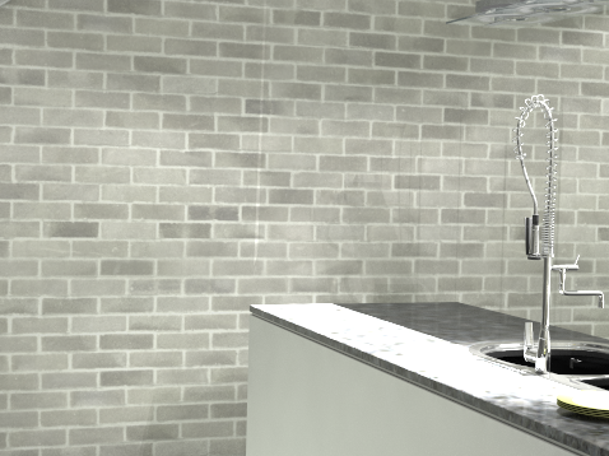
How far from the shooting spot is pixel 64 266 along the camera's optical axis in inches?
205

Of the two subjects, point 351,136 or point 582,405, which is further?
point 351,136

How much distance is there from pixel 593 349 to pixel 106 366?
100 inches

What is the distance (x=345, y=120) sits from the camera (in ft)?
18.5

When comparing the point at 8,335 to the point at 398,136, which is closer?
the point at 8,335

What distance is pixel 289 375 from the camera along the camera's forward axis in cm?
392

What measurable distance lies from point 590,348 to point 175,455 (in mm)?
2520

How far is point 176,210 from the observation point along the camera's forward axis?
5.38 meters

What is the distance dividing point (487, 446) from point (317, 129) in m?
3.17

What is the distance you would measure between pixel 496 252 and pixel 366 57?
1247mm

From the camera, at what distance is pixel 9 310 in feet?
16.9

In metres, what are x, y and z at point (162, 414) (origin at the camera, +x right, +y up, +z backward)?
(-0.68, -0.89, -5.41)

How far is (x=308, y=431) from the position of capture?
3.73 meters

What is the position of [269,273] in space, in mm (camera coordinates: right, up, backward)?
(-173, -222, -5555)

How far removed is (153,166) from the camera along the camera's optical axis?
5.33m

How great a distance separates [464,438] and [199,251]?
2.88m

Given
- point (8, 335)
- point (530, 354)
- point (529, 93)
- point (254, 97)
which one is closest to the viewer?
point (530, 354)

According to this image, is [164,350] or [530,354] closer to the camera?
[530,354]

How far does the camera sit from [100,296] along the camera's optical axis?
5.28m

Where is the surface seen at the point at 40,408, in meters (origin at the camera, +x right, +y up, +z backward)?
(-1.22, -0.83, -5.21)

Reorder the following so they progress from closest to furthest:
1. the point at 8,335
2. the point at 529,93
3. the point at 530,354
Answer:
the point at 530,354
the point at 8,335
the point at 529,93

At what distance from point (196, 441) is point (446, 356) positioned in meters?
2.50

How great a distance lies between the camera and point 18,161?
5.12 metres
